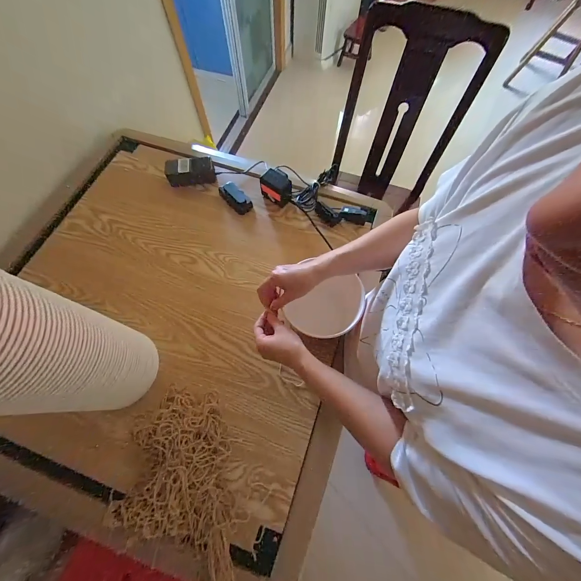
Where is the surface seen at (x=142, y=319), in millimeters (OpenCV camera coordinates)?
(-345, 67, 622)

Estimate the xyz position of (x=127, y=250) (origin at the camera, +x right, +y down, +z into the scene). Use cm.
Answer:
(-42.9, -10.5, 70.1)

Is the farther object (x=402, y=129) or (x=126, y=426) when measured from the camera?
(x=402, y=129)

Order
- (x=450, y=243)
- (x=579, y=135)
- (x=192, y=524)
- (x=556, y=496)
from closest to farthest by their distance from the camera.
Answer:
(x=556, y=496) → (x=579, y=135) → (x=450, y=243) → (x=192, y=524)

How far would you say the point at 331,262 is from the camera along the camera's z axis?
17.86 inches

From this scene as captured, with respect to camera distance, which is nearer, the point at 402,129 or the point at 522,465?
the point at 522,465

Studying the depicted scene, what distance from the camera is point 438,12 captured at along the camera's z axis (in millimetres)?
752

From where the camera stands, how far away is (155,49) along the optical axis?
1093 millimetres

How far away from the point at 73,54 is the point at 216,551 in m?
1.51

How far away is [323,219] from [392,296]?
418 millimetres

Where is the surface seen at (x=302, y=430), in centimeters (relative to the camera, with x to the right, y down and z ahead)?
(2.5, 28.6, 54.7)

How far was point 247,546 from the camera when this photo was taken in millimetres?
470

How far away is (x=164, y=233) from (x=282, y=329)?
0.47m

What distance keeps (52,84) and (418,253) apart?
4.670 ft

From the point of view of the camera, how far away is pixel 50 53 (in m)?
0.92

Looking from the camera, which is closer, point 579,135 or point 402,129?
point 579,135

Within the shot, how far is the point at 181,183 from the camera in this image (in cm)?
76.2

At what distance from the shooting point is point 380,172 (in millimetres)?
1218

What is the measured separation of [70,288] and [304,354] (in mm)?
610

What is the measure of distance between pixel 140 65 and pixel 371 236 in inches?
51.08

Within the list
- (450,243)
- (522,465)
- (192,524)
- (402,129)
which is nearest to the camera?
(522,465)

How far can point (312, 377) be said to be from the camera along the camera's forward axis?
0.42 metres

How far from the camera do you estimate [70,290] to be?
0.65 metres
